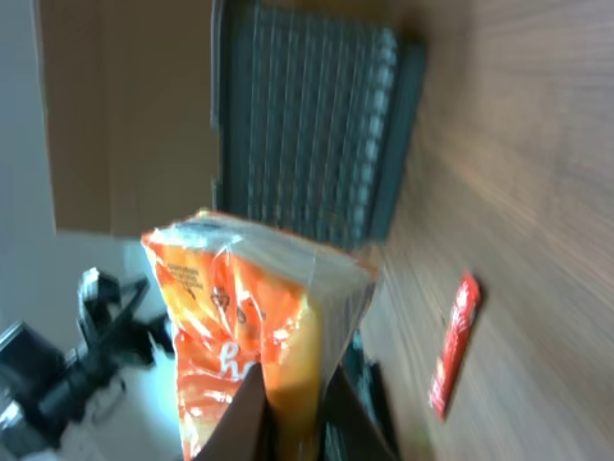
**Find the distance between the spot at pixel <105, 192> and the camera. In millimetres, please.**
The spot at pixel <105, 192> sits about 993 millimetres away.

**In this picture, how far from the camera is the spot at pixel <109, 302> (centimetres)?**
47.2 centimetres.

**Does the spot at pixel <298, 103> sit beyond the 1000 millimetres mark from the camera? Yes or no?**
No

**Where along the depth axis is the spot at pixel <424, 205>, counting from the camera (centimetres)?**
About 51.8 centimetres from the camera.

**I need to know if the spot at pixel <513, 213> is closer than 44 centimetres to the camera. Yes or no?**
Yes

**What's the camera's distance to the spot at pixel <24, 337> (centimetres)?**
That's 47.8 centimetres.

